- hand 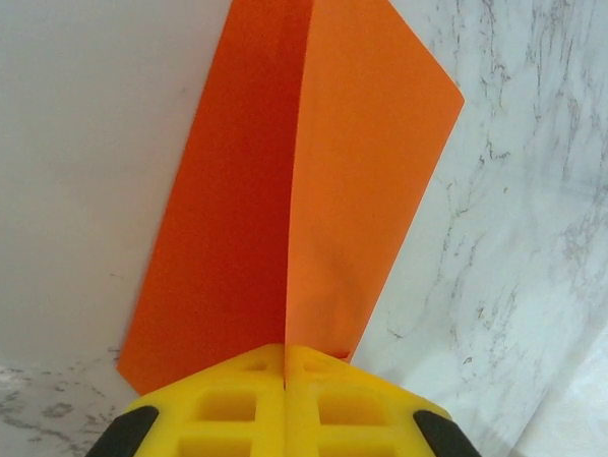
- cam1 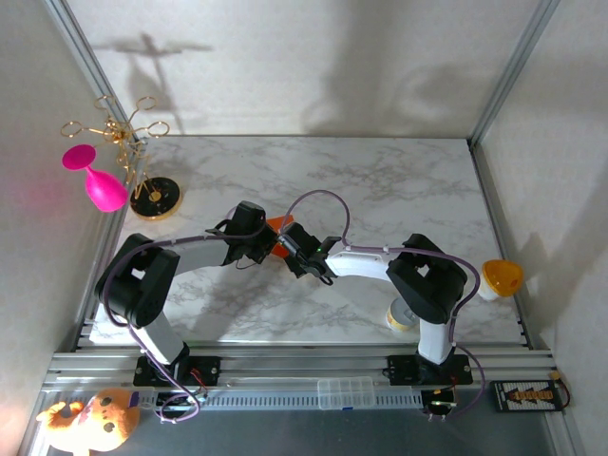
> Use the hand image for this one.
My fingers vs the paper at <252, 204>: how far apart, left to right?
It comes to 0.8 cm to the left.
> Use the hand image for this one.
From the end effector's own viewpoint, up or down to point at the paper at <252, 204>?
I'd say up.
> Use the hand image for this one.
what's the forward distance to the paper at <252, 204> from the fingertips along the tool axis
2.1 cm more.
